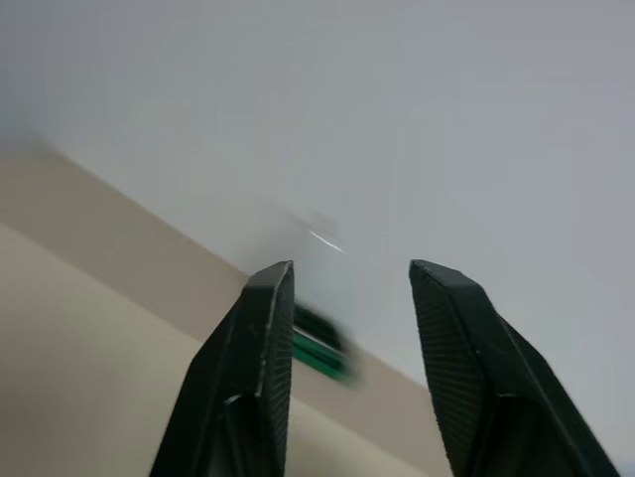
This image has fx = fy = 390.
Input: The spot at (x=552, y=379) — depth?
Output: 0.07 m
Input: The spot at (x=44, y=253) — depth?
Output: 0.37 m
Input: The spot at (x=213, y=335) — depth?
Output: 0.07 m
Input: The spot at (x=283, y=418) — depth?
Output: 0.08 m
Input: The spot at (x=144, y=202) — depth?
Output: 0.58 m
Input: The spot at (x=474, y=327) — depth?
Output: 0.07 m
